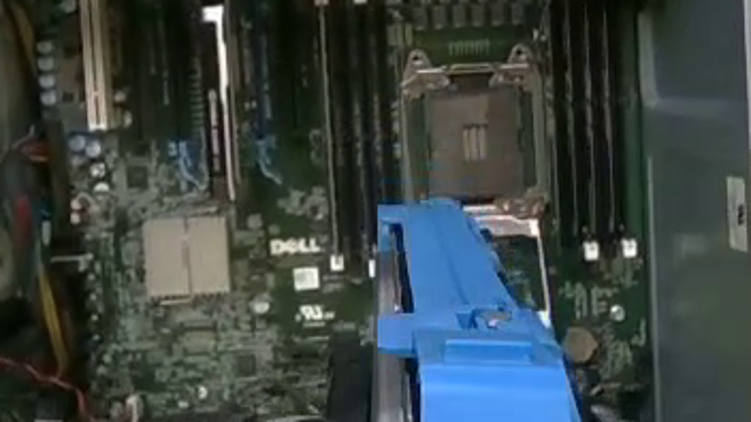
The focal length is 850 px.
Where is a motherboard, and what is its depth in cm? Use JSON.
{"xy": [276, 62], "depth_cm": 45.4}
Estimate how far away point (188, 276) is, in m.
0.455
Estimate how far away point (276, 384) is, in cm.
46.6
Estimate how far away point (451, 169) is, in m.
0.459
